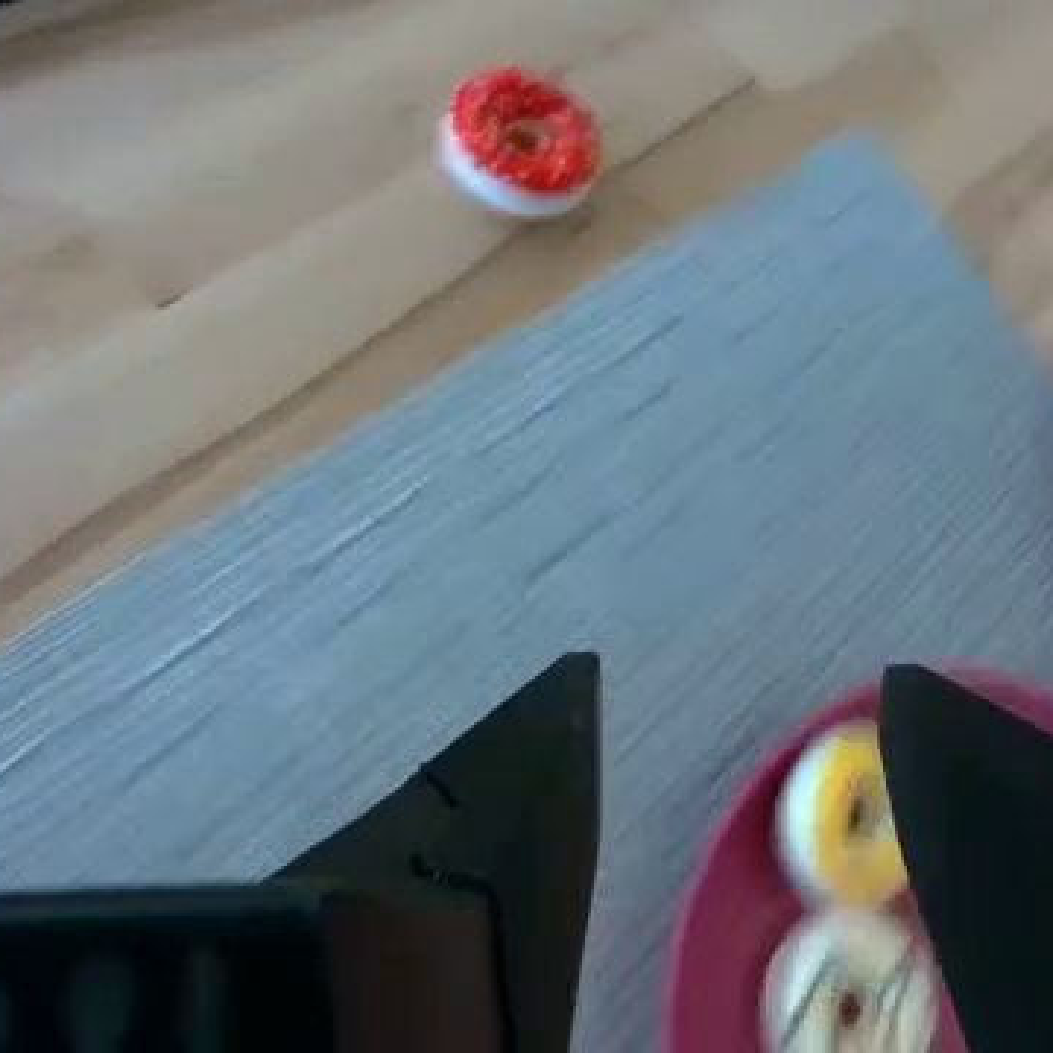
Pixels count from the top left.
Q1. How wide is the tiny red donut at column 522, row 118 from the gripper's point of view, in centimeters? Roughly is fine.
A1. 5 centimeters

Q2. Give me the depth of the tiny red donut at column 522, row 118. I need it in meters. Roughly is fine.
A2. 0.29 meters

